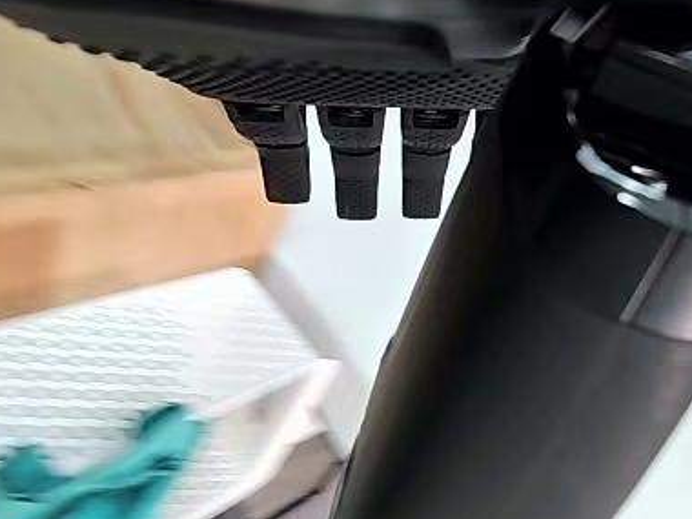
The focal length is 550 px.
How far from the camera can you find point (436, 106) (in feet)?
0.29

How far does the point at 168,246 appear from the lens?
484 millimetres

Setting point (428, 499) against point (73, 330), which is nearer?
point (428, 499)

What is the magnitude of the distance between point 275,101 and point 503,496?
74 millimetres

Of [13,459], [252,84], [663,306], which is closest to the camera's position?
[663,306]

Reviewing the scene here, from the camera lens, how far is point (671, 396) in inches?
2.68

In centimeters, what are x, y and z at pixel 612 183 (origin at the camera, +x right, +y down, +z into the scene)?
(3.0, -0.9, 5.9)

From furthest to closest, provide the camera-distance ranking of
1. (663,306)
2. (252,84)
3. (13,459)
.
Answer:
(13,459), (252,84), (663,306)

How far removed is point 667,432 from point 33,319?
1.538ft

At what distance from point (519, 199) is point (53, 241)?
0.41m

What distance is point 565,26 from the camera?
0.06 meters

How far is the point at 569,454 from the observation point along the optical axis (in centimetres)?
7.7

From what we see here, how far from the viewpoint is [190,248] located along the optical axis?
0.50 meters

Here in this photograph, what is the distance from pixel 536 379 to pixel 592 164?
0.03 meters

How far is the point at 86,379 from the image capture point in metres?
0.43

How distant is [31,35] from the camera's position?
483 mm

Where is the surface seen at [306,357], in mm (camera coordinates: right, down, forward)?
(-32, 84, 495)

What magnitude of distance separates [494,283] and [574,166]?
19 millimetres

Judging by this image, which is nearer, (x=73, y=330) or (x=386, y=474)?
(x=386, y=474)

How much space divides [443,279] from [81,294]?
446mm

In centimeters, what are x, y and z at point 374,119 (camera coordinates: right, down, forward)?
(0.7, -3.2, 12.4)

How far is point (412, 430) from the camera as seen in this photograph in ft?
0.28

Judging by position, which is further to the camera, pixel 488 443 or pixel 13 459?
pixel 13 459
